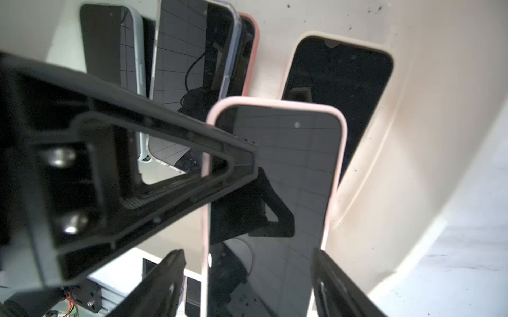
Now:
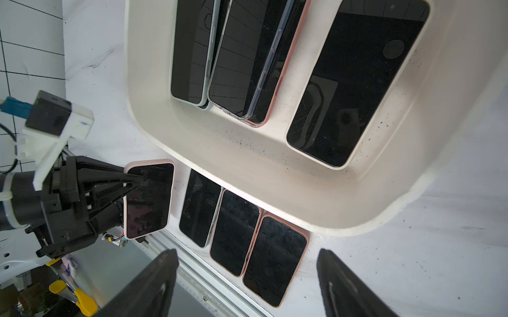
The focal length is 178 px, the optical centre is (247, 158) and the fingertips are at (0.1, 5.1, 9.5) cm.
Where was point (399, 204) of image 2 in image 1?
[389, 287]
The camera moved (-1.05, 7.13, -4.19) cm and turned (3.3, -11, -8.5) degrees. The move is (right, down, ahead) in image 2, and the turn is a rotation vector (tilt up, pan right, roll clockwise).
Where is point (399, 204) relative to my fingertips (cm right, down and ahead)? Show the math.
Same point in image 1: (389, 287)
Lens distortion: small
Without the rotation = (389, 287) rotated by (-3.3, 11, 8.5) degrees = (437, 360)
Disparity in y = 360 - 204 = 156 px
Pixels from centre = 360 - 158 = 202 px
Depth = (focal length · move down - pixels from centre · move ahead) / disparity = (178 · 7.13 - 202 · (-4.19)) / 156 = (1269.14 - (-846.38)) / 156 = 2115.52 / 156 = 13.6 cm
Right of the camera ≈ 11.7 cm
Down from the camera ≈ 3.3 cm
From the fingertips = (right, down, depth) - fingertips = (11.7, 3.3, 13.6) - (0.1, 5.1, 9.5) = (11.6, -1.8, 4.1) cm
Would the fingertips close on that exact spot? no
